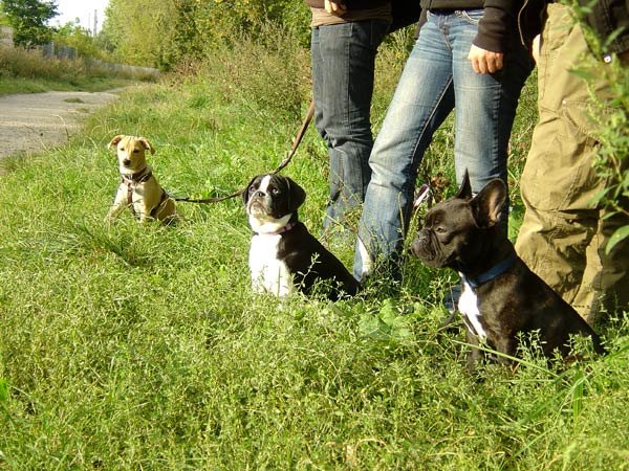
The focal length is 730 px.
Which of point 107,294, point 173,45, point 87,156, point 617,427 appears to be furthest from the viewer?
point 173,45

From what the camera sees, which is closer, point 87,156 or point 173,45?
point 87,156

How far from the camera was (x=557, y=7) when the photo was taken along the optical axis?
3039mm

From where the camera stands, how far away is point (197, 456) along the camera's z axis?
7.61 ft

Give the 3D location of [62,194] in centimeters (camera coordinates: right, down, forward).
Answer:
(-208, -34, 607)

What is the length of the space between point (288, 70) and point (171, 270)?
4.40 meters

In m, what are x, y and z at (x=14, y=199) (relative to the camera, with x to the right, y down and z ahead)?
(-2.38, -0.29, 5.82)

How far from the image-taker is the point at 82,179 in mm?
6531

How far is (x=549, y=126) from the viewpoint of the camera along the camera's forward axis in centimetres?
316

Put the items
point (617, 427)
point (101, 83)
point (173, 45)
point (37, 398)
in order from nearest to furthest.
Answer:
1. point (617, 427)
2. point (37, 398)
3. point (173, 45)
4. point (101, 83)

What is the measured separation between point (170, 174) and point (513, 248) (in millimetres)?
4246

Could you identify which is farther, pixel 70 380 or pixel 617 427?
pixel 70 380

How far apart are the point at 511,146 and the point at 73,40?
50567mm

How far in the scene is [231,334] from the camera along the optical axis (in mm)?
2896

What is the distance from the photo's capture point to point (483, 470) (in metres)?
2.27

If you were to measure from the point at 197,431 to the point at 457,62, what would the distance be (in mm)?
2053

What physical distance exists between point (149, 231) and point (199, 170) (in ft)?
5.86

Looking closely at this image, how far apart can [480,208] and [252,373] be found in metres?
1.25

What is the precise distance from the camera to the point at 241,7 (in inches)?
547

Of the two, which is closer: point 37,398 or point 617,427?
point 617,427

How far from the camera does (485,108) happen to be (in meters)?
3.38

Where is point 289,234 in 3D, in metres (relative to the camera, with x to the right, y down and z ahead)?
(-0.13, 0.00, 3.96)

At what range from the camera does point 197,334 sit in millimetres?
3020
